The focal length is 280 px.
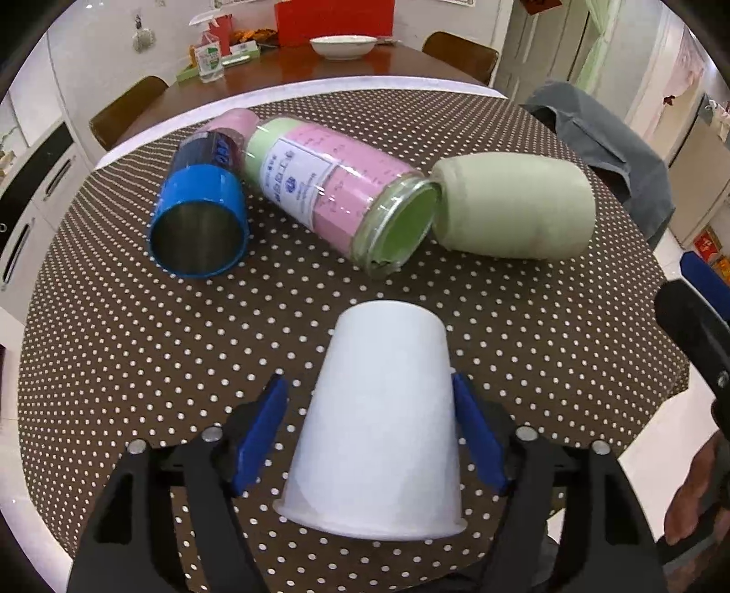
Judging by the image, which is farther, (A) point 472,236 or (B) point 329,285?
(B) point 329,285

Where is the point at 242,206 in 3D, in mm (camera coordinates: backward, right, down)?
(-158, -79, -62)

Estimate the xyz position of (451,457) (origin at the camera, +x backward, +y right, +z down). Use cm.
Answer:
(-8.1, 2.8, 5.1)

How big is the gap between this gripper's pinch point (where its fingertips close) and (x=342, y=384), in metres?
0.039

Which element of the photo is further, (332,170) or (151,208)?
(151,208)

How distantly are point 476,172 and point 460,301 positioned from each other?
83 millimetres

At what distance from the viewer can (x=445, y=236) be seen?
167mm

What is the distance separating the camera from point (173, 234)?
0.454 feet

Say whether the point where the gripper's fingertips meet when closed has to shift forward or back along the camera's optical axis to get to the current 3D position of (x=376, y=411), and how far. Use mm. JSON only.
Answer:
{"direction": "back", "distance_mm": 47}

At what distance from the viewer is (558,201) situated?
0.137 metres

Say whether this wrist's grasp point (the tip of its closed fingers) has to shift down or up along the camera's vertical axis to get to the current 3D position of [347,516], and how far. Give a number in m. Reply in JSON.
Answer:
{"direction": "down", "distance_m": 0.024}

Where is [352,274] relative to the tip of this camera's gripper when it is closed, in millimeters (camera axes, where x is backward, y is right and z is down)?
(-53, -9, -55)

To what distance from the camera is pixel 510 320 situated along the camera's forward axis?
17.2cm

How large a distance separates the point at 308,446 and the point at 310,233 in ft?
0.509

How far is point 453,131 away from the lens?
28.6 cm

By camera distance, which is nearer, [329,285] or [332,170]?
[332,170]

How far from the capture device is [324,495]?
0.069m

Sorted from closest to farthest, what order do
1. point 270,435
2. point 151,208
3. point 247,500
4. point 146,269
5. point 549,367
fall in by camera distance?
point 270,435 → point 247,500 → point 549,367 → point 146,269 → point 151,208

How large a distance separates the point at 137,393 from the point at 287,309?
12.4 centimetres

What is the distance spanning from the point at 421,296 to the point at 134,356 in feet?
0.679

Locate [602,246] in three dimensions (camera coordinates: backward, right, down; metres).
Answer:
(-0.217, 0.252, -0.063)

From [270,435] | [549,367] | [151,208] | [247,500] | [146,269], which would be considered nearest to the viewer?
[270,435]

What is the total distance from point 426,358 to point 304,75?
22.84 inches

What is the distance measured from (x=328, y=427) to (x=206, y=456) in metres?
0.040

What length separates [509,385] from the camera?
0.494 ft

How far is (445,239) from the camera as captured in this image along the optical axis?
0.555 ft

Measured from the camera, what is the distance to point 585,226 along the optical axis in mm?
141
